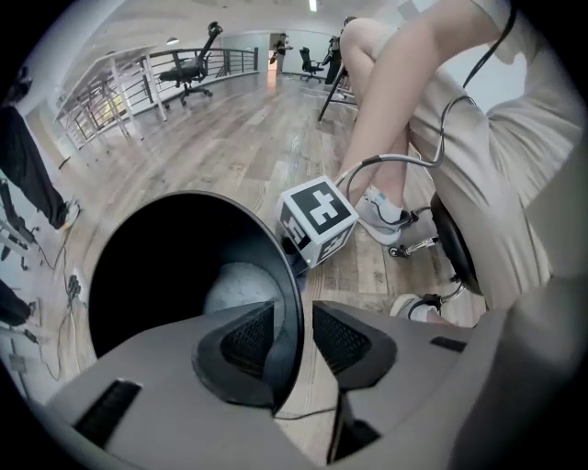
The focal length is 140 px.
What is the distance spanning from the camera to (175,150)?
0.56 meters

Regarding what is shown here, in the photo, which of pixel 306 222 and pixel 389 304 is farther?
pixel 389 304

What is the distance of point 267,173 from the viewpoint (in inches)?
19.68

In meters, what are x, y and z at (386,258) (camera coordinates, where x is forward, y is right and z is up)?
(0.388, 0.288, -0.076)

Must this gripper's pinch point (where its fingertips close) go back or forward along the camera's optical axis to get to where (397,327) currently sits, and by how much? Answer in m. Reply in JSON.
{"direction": "back", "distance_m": 0.054}

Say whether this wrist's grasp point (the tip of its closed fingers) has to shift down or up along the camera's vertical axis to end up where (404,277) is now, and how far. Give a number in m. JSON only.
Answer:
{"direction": "down", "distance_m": 0.085}

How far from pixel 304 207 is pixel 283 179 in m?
0.40

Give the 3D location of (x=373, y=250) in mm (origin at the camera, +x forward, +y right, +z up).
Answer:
(397, 245, -49)

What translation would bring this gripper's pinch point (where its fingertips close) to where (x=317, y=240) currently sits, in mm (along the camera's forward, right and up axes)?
(19, 13, 47)

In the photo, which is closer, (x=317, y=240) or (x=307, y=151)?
(x=317, y=240)

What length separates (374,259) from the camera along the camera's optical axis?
383 mm

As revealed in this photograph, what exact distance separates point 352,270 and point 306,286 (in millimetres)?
137

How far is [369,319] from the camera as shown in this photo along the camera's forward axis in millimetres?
70

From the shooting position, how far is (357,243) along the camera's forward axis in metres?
0.40

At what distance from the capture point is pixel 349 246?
0.39 m

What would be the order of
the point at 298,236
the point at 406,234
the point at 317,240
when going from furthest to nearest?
the point at 406,234 → the point at 298,236 → the point at 317,240

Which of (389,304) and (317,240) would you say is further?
(389,304)

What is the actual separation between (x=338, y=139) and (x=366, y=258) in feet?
2.40

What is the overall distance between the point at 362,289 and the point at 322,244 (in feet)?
0.95

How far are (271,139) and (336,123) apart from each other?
0.60 m

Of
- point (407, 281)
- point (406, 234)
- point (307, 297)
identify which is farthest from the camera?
point (406, 234)

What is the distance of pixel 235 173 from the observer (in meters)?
0.49

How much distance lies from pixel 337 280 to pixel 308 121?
1.02 metres

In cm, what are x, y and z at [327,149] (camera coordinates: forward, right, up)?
(63.8, 16.8, 44.1)

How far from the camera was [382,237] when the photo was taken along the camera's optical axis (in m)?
0.40

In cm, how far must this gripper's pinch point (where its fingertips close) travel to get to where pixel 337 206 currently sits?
9.8

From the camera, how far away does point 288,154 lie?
574 millimetres
